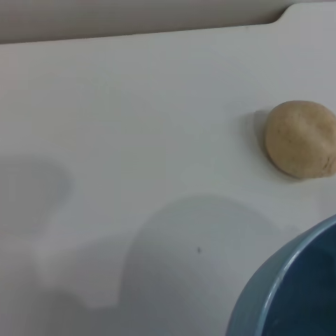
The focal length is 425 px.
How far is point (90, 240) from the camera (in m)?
0.267
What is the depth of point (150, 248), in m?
0.277
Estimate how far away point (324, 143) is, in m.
0.323
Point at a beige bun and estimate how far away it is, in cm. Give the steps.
Pixel: (304, 139)
Opposite edges: (303, 101), (303, 179)
Apparent size = 179 − 101 = 78 px
Actual size ≈ 6.1 cm
Depth = focal length × actual size / apparent size = 425 × 6.1 / 78 = 33.2 cm
